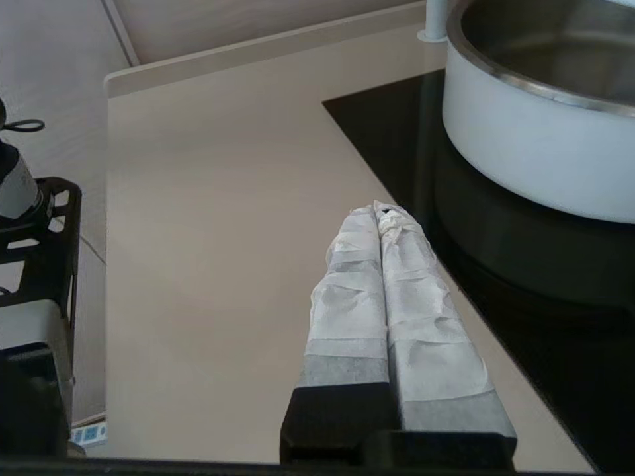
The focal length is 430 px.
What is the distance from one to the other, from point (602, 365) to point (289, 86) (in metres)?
0.49

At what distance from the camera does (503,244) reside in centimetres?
33.8

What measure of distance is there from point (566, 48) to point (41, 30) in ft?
2.25

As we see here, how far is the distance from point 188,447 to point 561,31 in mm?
567

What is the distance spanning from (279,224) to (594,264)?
26.3 centimetres

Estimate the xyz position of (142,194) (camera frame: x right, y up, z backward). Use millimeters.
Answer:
(-184, 46, -459)

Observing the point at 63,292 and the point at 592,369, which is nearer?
the point at 592,369

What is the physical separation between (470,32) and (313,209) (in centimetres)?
25.3

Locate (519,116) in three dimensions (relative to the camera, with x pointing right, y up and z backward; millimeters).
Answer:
(158, 95, -322)

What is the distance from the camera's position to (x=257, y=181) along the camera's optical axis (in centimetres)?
44.6

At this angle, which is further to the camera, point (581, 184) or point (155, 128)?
point (155, 128)

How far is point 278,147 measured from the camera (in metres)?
0.49

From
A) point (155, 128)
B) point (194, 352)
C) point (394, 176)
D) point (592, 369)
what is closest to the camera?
point (592, 369)

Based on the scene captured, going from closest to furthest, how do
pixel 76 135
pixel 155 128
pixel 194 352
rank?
pixel 194 352 → pixel 155 128 → pixel 76 135

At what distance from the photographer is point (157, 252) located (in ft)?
1.28

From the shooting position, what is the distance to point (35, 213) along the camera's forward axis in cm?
50.5

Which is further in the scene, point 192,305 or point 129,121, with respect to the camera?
point 129,121

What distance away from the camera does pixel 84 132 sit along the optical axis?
0.70 metres

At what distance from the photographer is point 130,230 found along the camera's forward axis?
41.9 cm

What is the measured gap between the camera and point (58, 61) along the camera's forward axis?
24.86 inches

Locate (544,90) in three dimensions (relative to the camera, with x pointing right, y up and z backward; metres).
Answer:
(0.163, 0.106, -0.293)

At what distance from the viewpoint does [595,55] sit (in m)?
0.47

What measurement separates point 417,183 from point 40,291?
1.277ft
